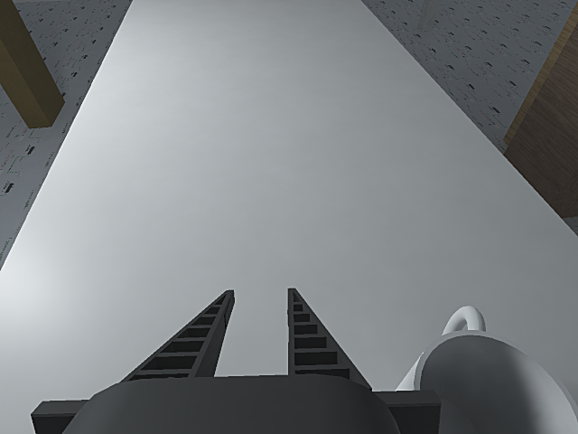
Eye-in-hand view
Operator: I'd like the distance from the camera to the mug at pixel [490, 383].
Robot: Approx. 21.5 cm.
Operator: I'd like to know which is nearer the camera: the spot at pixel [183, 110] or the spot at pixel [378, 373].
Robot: The spot at pixel [378, 373].
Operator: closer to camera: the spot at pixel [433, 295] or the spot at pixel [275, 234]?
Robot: The spot at pixel [433, 295].
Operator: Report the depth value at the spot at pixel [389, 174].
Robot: Approx. 44.0 cm.
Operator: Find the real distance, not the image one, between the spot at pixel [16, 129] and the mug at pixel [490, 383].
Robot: Approx. 263.1 cm.
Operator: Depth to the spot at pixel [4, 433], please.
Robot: Approx. 25.0 cm.
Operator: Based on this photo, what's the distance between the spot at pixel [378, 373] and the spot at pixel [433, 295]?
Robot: Approx. 9.5 cm.
